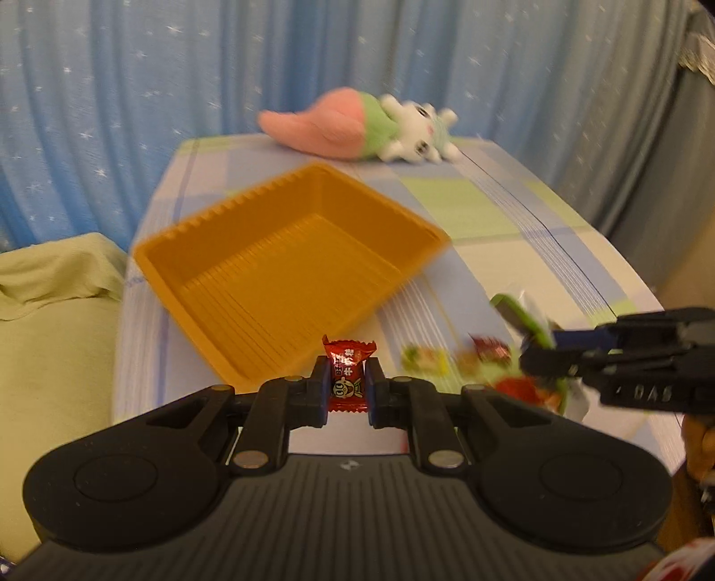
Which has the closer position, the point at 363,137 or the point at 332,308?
the point at 332,308

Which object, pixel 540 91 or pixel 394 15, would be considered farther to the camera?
pixel 540 91

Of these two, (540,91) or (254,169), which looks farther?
(540,91)

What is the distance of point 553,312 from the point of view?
381 millimetres

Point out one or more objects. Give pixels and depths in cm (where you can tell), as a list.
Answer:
- green-covered seat [54, 313]
- small red wrapped candy [350, 376]: 14.4 cm
- orange plastic tray [233, 250]: 37.8 cm

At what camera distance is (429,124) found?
1.899ft

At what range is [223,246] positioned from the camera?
36.6 cm

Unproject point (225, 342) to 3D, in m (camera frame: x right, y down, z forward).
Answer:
(-0.120, 0.058, 0.304)

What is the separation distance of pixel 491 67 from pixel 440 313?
74.2 cm

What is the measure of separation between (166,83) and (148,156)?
19.8cm

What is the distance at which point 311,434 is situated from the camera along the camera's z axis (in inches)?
10.04

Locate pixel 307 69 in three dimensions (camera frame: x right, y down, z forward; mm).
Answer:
(-103, -530, 703)

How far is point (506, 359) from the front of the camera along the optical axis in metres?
0.314

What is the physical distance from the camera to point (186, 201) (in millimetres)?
462

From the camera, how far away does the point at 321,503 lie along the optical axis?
0.048 meters

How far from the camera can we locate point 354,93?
53.5 cm

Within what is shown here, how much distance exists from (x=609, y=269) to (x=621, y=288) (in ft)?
0.150

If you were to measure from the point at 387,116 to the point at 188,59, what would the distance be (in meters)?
0.458
